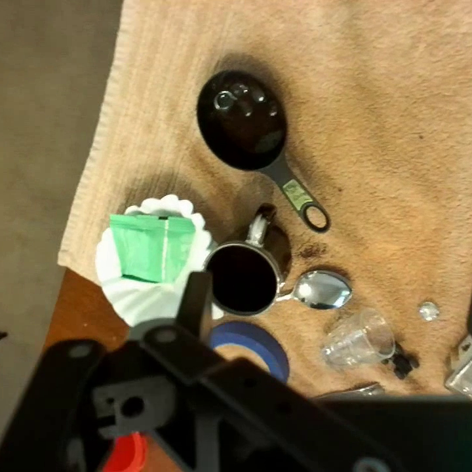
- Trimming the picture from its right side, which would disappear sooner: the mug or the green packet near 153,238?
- the mug
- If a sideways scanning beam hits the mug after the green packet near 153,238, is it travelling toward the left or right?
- right
